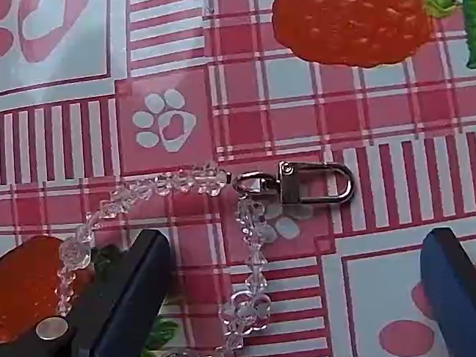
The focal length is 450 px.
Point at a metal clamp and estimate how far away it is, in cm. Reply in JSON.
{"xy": [283, 186], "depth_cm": 12.2}
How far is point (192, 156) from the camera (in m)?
0.128
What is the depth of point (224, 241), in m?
0.124
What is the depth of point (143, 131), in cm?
13.0
